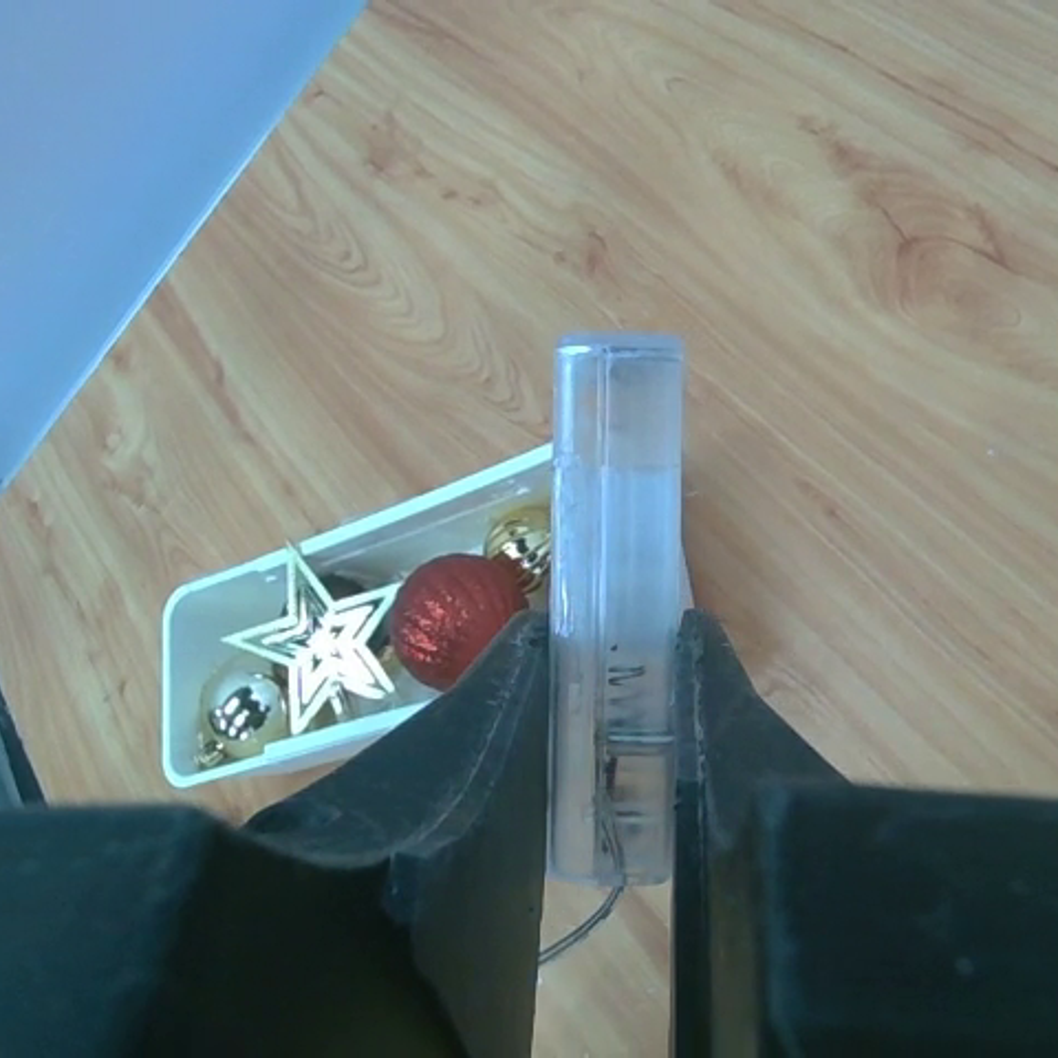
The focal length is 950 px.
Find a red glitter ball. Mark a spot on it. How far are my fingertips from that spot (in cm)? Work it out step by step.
Where the fingertips would meet: at (602, 638), depth ~ 14.9 cm
Red glitter ball: at (459, 596), depth ~ 37.4 cm
Ahead = object depth - fingertip depth = 37.4 - 14.9 = 22.5 cm
Right of the fingertips ~ -6.6 cm
Down from the fingertips ~ 1.1 cm
Total distance = sqrt(ahead**2 + right**2 + down**2) = sqrt(22.5**2 + (-6.6)**2 + 1.1**2) = 23.5 cm
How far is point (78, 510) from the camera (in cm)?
62.9
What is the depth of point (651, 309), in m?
0.459
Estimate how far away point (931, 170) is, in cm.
41.2
